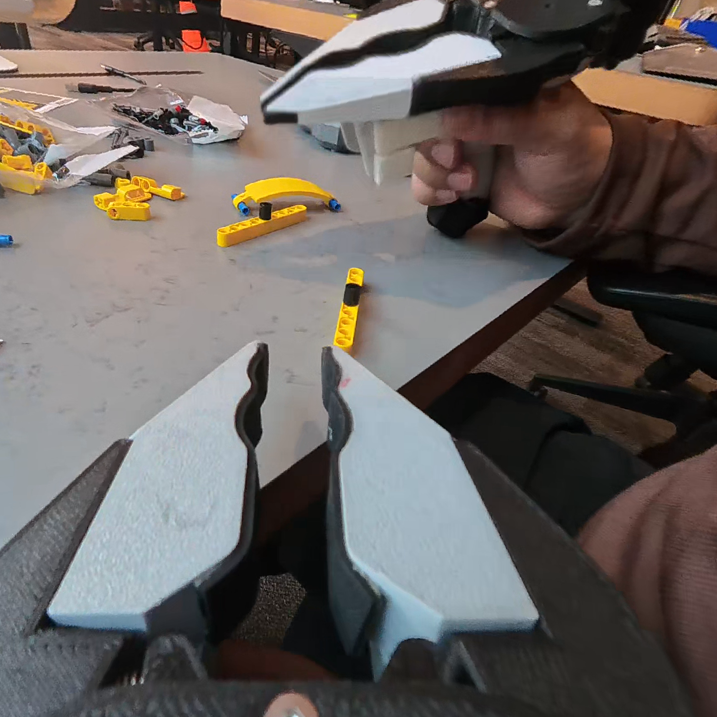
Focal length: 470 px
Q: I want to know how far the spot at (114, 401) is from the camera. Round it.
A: Roughly 15 cm.
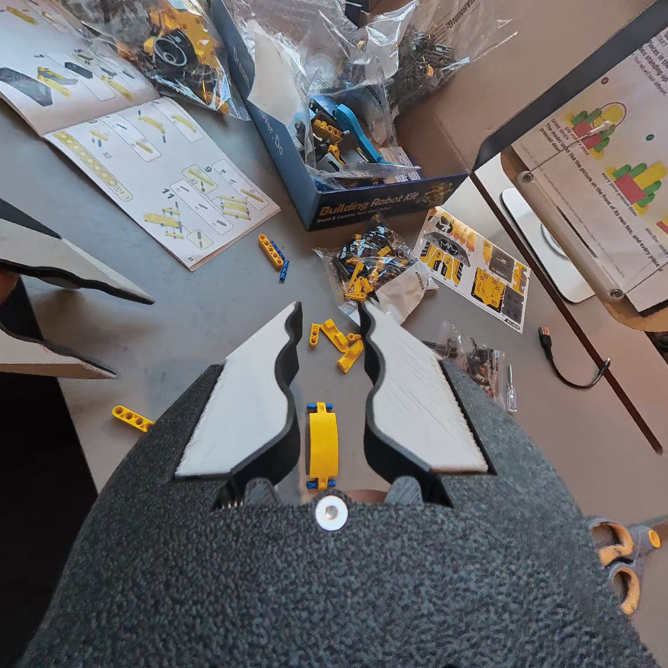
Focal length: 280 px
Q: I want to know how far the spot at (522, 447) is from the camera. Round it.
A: Roughly 7 cm.
